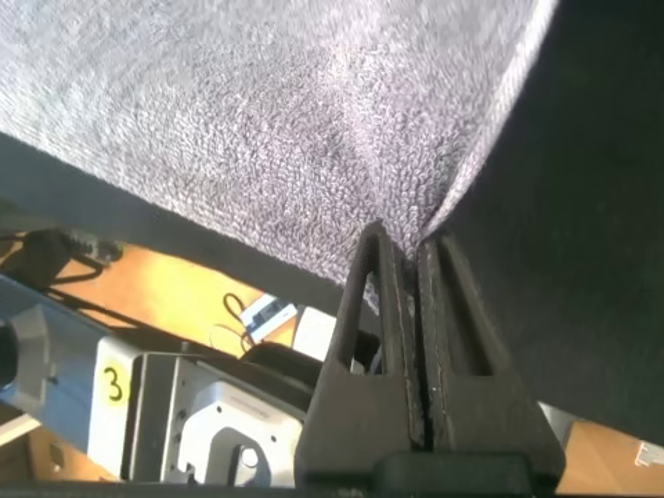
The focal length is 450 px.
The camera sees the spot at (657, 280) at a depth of 22cm.
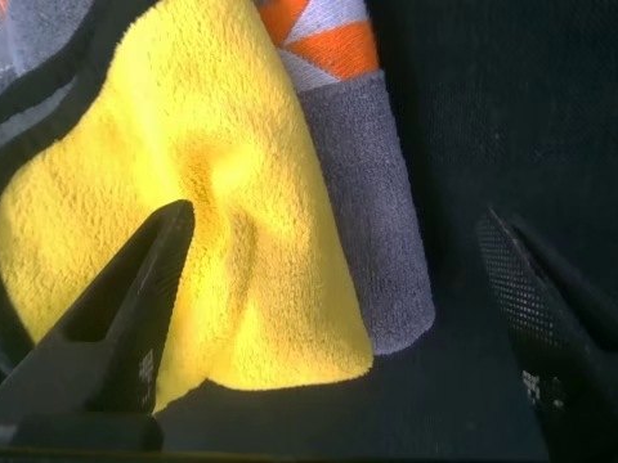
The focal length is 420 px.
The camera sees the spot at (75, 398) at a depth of 6cm.
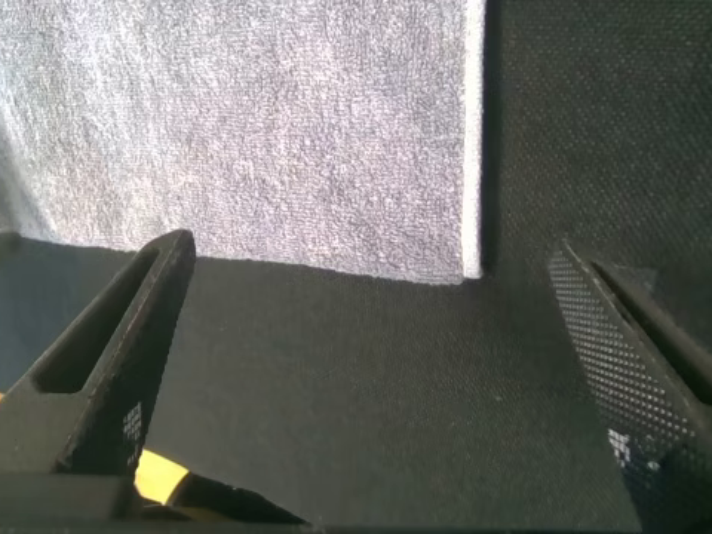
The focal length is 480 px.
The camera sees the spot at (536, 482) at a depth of 21cm.
